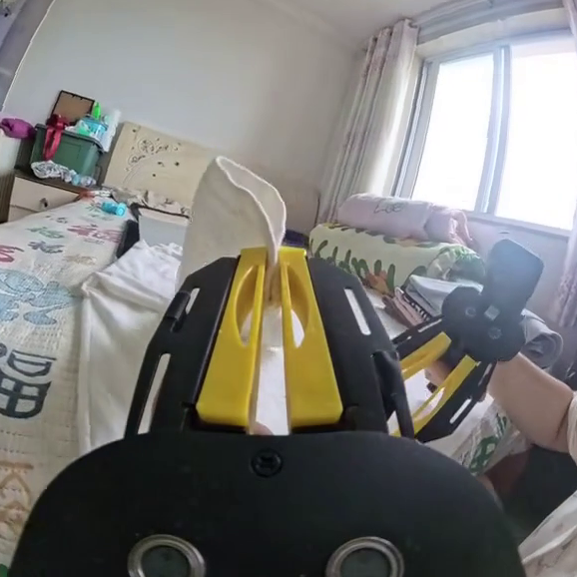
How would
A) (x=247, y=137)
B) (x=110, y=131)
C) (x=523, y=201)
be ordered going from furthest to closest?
(x=247, y=137), (x=110, y=131), (x=523, y=201)

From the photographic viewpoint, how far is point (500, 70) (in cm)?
176.8

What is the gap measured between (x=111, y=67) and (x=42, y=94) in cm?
88.5

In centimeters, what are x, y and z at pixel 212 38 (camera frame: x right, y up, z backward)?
(-92.8, 301.8, -243.9)

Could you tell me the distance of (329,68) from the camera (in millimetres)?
3144

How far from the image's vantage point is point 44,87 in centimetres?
182.0

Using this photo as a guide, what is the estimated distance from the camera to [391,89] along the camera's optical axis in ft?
8.44

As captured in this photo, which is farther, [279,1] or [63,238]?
[279,1]

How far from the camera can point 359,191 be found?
2.94 m

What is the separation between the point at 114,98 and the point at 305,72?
251.6cm

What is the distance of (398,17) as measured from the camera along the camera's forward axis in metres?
2.33

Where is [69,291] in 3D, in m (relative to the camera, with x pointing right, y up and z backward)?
(-0.417, -0.022, -0.439)

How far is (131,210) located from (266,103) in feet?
7.36

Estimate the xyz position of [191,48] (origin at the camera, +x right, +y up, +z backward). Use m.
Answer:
(-1.163, 2.820, -2.396)

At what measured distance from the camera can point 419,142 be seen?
276.6cm

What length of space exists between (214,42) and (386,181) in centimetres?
274.2

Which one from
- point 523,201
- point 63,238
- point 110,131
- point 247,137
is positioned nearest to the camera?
point 63,238

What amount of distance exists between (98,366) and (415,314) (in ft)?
3.36

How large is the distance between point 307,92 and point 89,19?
307.1 cm

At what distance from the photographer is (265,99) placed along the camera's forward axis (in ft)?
9.79

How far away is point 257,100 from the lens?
9.663 ft

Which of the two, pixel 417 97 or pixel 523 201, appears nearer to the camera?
pixel 523 201

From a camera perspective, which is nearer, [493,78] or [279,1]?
[493,78]
